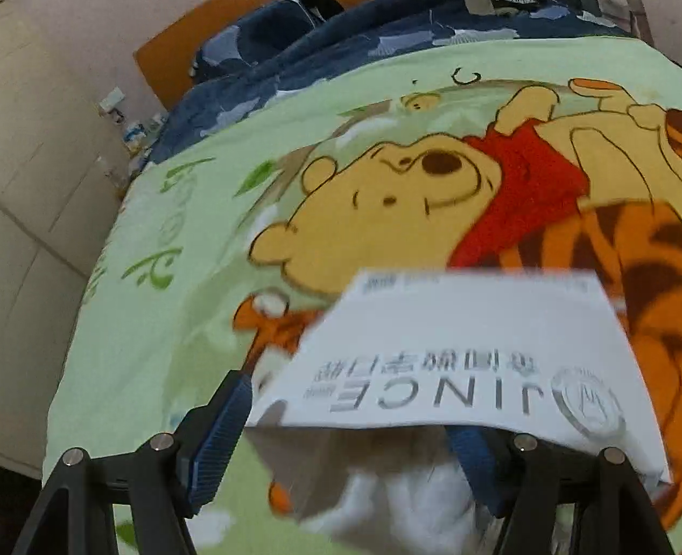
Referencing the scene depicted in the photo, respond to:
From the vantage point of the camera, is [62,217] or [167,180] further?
[62,217]

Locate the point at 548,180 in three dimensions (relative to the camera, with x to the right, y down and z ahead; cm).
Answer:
(25.2, -11.9, 33.3)

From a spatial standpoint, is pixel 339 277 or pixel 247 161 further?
pixel 247 161

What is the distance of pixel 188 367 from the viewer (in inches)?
15.64

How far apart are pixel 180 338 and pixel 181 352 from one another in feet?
0.085

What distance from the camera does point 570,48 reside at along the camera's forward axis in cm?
48.8

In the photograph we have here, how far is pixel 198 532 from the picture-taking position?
26.3 centimetres

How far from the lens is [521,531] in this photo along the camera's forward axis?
0.143 feet

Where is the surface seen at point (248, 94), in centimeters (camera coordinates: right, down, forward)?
(-31.3, -61.9, 96.6)

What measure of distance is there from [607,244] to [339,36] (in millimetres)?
1073

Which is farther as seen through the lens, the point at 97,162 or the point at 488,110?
the point at 97,162

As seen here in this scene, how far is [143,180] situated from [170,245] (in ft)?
1.664

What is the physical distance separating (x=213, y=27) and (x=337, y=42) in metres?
0.734

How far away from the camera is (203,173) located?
0.708 meters

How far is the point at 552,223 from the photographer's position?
0.298m

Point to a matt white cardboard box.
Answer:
(457,349)

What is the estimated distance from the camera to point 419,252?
1.138 feet

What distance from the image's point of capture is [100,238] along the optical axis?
1.283m
